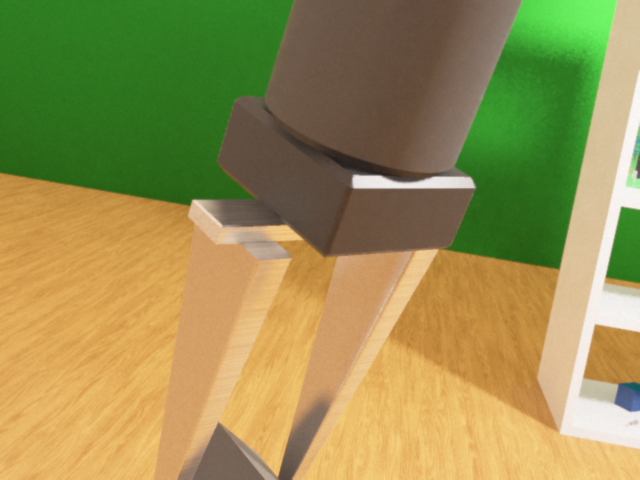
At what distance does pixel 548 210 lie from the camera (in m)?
3.02

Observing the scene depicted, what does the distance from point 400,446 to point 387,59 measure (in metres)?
1.18

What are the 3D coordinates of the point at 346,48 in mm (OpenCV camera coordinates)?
(7, -50, 226)

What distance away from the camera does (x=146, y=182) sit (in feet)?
10.37

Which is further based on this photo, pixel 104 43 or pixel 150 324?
pixel 104 43

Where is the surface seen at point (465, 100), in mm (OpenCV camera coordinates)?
(40, -38, 238)

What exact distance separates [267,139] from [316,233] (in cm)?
3.4

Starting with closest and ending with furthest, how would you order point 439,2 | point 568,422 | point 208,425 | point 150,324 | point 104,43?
1. point 439,2
2. point 208,425
3. point 568,422
4. point 150,324
5. point 104,43

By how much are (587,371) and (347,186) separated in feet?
5.84

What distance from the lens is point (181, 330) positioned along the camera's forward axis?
0.900ft

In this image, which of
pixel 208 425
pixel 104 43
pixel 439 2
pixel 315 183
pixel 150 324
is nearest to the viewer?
pixel 439 2

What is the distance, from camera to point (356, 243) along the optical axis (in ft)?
0.80

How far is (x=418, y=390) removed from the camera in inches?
63.14

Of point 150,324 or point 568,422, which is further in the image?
point 150,324

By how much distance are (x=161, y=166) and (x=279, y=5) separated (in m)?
0.71

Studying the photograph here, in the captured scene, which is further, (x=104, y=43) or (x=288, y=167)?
(x=104, y=43)

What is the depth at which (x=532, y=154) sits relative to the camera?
9.816ft

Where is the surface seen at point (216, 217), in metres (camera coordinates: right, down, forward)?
(-0.029, -0.006, 0.242)

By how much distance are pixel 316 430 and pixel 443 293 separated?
83.35 inches

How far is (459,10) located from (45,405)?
47.03 inches

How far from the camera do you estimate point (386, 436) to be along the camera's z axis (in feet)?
4.50

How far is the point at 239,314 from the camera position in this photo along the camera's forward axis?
0.822 ft

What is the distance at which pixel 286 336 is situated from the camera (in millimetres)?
1802
